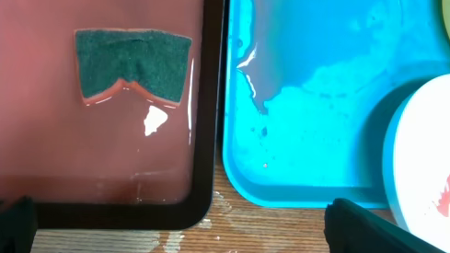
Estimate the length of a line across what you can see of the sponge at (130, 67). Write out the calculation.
Physical size ≈ 8.1 cm
Endpoints: (77, 66), (187, 69)
Size in the image = √((187 − 77)² + (69 − 66)²) = 110 px
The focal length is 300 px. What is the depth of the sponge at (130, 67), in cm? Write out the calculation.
Depth = focal length × physical size / size in the image = 300 × 8.1 / 110 = 22.1 cm
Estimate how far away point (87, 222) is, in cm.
21.6
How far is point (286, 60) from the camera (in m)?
0.270
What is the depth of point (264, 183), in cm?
26.6
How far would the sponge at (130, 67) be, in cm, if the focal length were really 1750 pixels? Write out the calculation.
Depth = focal length × physical size / size in the image = 1750 × 8.1 / 110 = 128.9 cm
